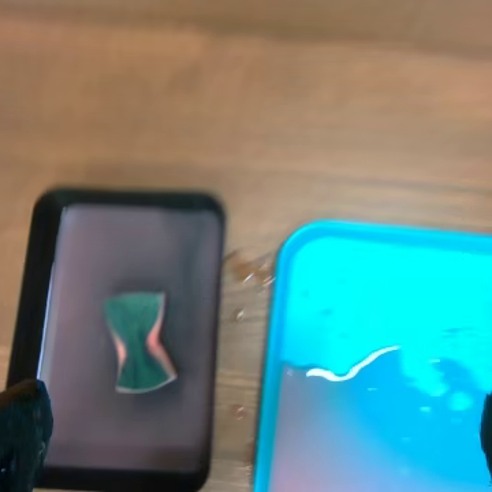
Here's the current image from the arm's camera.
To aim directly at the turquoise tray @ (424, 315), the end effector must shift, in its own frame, down.
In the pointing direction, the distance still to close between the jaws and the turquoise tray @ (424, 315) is 29.1 centimetres.
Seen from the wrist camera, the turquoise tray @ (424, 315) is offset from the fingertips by 15.5 centimetres to the right.
